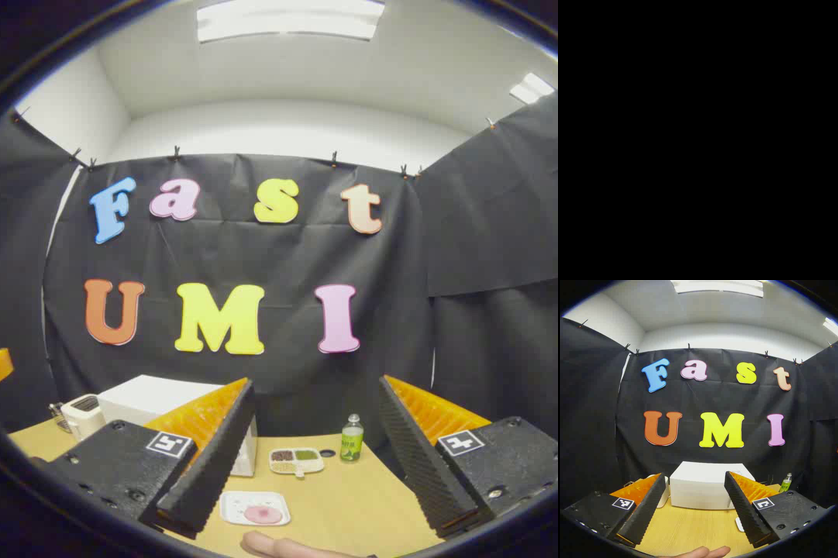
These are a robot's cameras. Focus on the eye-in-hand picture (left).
What's the depth of the microwave at [141, 399] in this frame (centimeters)? Return JSON. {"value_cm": 54.2}
depth from camera for the small compartment tray at [296, 460]
In centimeters, please. Return JSON. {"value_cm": 58.0}
Tell me if the spot at pixel [264, 161] is farther away than the green bottle at [353, 438]. Return JSON. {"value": true}
